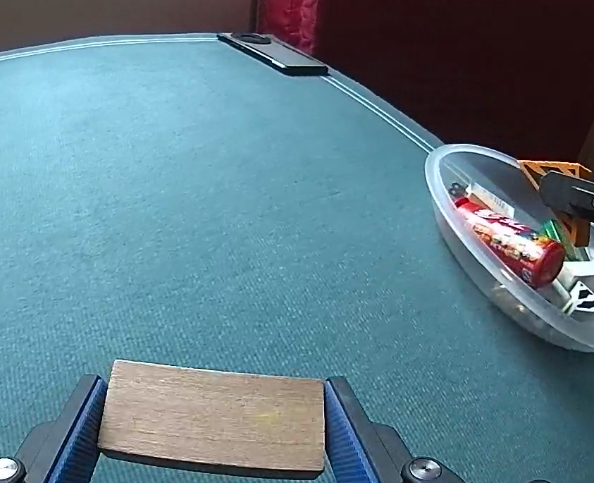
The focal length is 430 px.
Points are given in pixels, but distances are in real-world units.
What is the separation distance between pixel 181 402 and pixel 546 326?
0.708 ft

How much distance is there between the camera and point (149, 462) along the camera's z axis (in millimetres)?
95

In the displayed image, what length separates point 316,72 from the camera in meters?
0.518

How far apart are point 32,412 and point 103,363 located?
38 mm

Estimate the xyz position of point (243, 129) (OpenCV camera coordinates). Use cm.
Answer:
(-4.2, -9.3, 35.1)

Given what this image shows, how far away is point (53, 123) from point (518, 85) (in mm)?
1072

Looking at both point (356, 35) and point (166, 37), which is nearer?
point (166, 37)

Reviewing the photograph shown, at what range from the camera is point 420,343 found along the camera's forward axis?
0.223 m

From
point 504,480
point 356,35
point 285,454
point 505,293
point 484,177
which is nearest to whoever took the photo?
point 285,454

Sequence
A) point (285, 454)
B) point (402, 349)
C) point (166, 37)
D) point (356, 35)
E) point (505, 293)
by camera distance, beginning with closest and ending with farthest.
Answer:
1. point (285, 454)
2. point (402, 349)
3. point (505, 293)
4. point (166, 37)
5. point (356, 35)

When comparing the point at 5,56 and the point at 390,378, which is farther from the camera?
the point at 5,56

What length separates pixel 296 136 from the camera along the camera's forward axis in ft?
1.197

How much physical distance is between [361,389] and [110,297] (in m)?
0.126

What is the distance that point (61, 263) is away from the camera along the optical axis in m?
0.199

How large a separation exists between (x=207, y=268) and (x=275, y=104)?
0.239m

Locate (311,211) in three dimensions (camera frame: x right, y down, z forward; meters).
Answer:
(0.009, -0.020, 0.285)

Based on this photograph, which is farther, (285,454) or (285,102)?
(285,102)

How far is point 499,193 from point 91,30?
25.42 inches

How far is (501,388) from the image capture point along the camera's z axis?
0.214 m

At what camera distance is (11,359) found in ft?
0.498

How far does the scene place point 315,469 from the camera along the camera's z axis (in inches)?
3.85

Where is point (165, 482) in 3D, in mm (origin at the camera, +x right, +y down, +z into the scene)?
(-45, 89, 137)

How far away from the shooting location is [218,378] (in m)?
0.110
